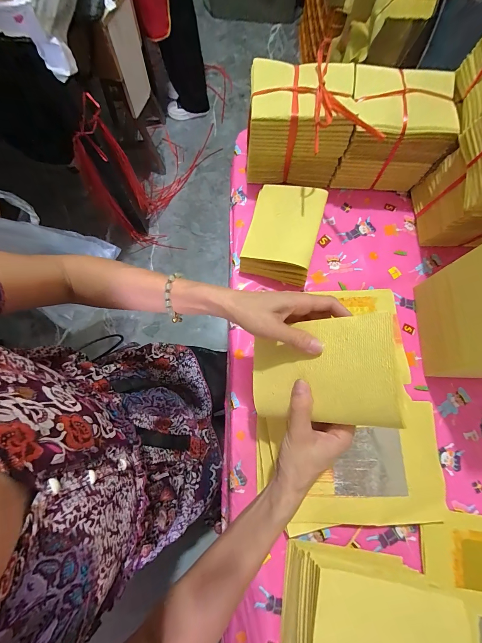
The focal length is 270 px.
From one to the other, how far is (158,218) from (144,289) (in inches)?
46.05

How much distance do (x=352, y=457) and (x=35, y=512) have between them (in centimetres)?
36.9

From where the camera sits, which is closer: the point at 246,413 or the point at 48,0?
the point at 246,413

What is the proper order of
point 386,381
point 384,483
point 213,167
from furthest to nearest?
point 213,167 > point 384,483 > point 386,381

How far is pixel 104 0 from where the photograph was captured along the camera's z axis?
2.595ft

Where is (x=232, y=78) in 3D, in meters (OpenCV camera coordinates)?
(-0.052, -1.521, 1.680)

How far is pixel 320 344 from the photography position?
0.28 meters

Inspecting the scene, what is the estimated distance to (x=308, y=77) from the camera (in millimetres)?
428

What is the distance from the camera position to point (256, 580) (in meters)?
0.38

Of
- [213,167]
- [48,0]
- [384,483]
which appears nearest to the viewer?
[384,483]

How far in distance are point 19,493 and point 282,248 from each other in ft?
1.36

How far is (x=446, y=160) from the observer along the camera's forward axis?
451 millimetres

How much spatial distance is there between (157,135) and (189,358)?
1.43 metres

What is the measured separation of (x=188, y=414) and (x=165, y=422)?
6.3 centimetres

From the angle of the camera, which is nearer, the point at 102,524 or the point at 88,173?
the point at 102,524

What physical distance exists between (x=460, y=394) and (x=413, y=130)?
1.418ft

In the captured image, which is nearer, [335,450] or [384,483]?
[335,450]

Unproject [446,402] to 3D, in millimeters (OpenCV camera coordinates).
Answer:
(341, 135, 446)

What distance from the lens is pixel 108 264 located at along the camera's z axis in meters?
0.34

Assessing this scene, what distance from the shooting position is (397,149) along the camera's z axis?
0.44m

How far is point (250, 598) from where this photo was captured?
367 millimetres

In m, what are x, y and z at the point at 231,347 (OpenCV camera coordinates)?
(-0.016, 0.044, 0.456)

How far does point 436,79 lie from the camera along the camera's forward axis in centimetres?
43.6
